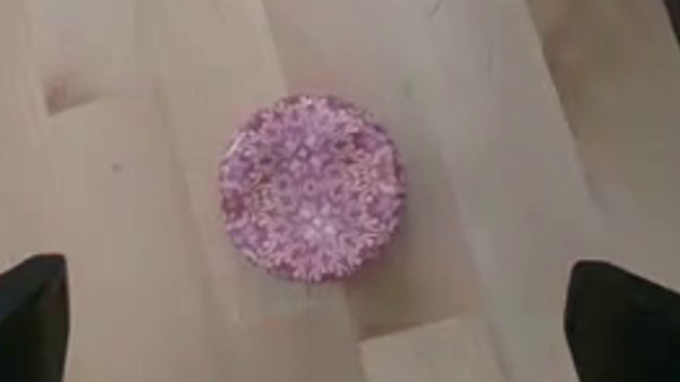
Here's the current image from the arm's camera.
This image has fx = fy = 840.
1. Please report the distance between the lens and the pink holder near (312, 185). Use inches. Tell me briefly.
About 11 inches from the camera.
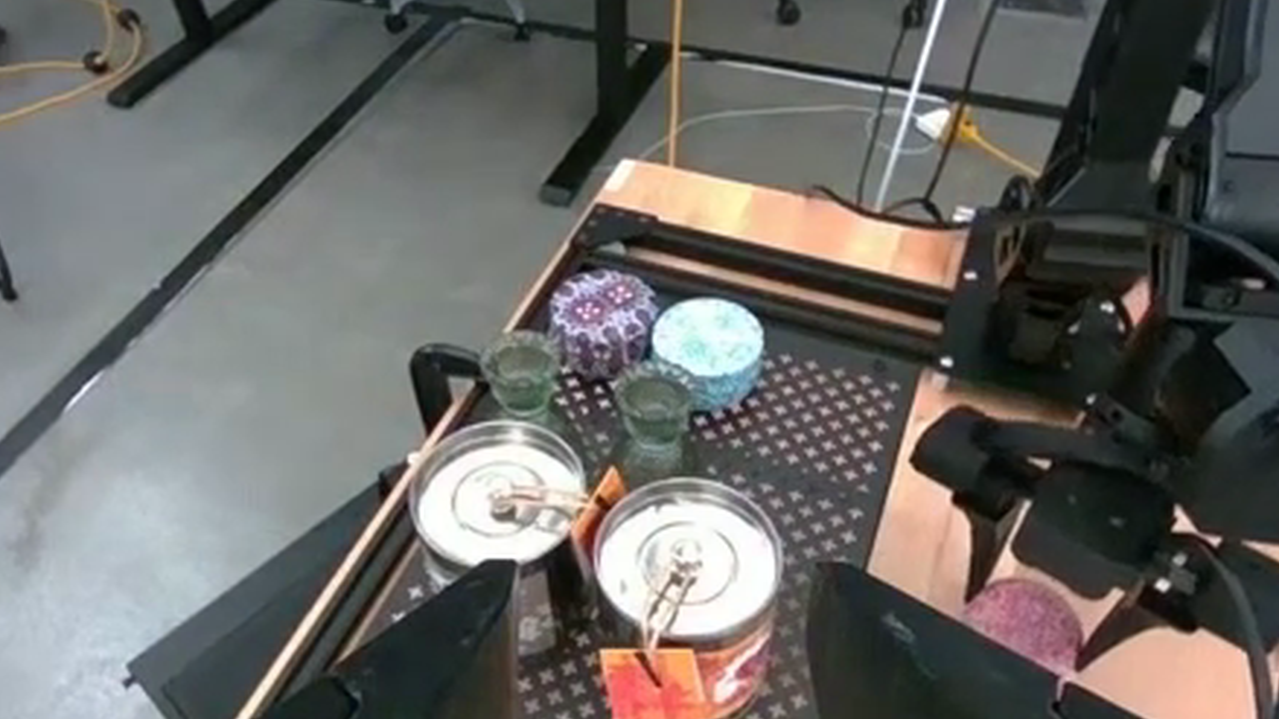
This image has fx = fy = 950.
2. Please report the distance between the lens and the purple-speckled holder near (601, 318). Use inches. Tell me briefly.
About 21 inches from the camera.
